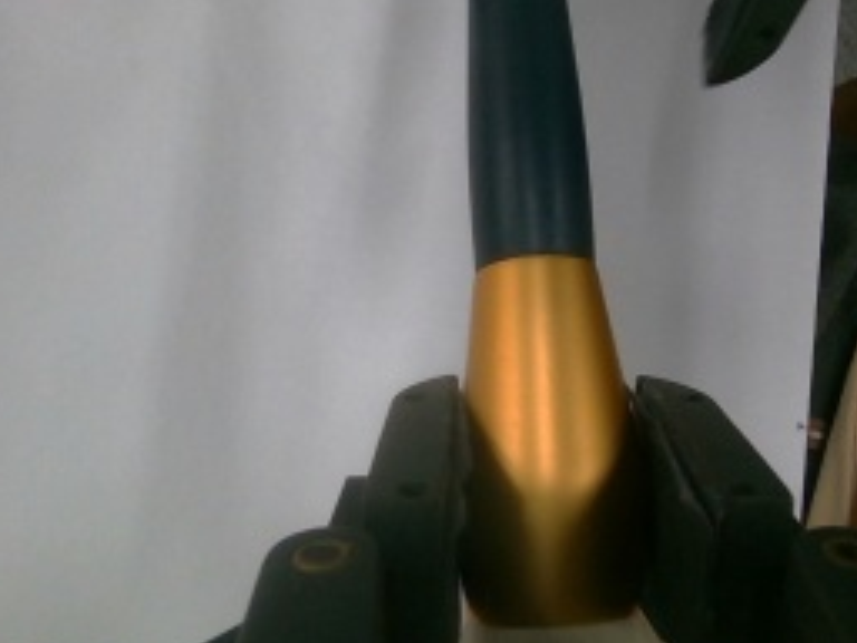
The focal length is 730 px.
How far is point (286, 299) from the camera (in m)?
0.18
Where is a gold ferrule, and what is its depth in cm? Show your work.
Location: (554, 540)
Endpoints: (550, 256), (550, 624)
Size in the image = 624 − 256 = 368 px
Actual size ≈ 4.1 cm
Distance = focal length × actual size / size in the image = 730 × 4.1 / 368 = 8.1 cm
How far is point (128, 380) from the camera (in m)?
0.17
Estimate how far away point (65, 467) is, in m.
0.17
